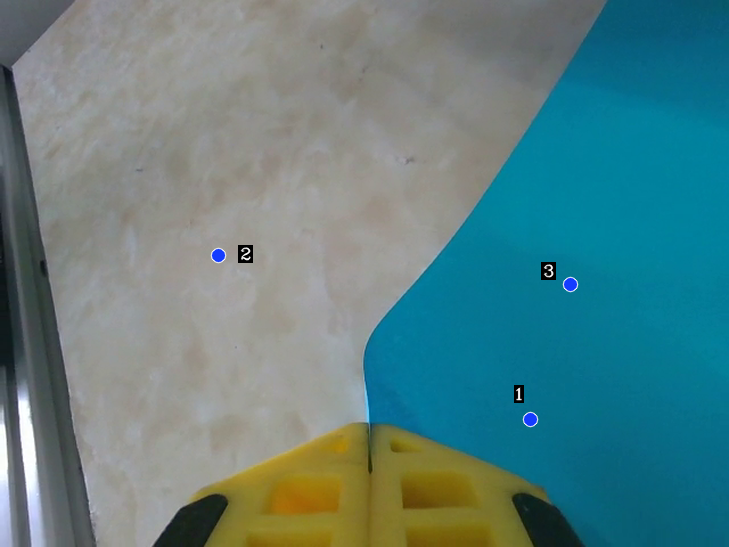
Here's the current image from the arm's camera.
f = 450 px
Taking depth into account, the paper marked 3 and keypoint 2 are 0.139 metres apart.
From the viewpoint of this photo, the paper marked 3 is 0.117 metres away.
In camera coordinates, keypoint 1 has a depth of 0.110 metres.
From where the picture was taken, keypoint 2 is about 0.192 metres away.
